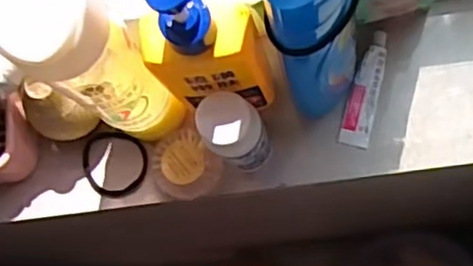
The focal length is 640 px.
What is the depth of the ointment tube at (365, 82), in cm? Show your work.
Edges: (378, 30), (353, 147)
Physical size ≈ 9.5 cm
Apparent size = √((378 − 353)² + (147 − 30)²) = 120 px
Distance = focal length × physical size / apparent size = 640 × 9.5 / 120 = 50.7 cm
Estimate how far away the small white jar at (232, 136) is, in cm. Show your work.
Edges: (233, 93), (233, 166)
Physical size ≈ 5.3 cm
Apparent size = 166 − 93 = 73 px
Distance = focal length × physical size / apparent size = 640 × 5.3 / 73 = 46.5 cm
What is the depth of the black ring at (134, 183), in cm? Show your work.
Edges: (115, 130), (115, 200)
Physical size ≈ 5.7 cm
Apparent size = 200 − 130 = 70 px
Distance = focal length × physical size / apparent size = 640 × 5.7 / 70 = 52.1 cm
